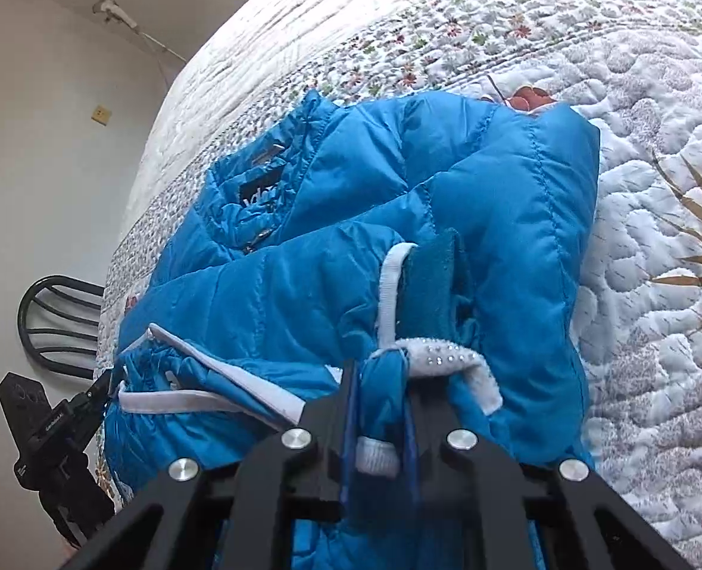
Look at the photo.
### Need depth of the point at (66, 308) from the camera.
The depth is 1027 millimetres.

### How far off is the point at (664, 159) from whoever took this picture?
Roughly 126 millimetres from the viewpoint.

### Estimate how far from the lens the point at (601, 162) is.
Looks like 152 millimetres.

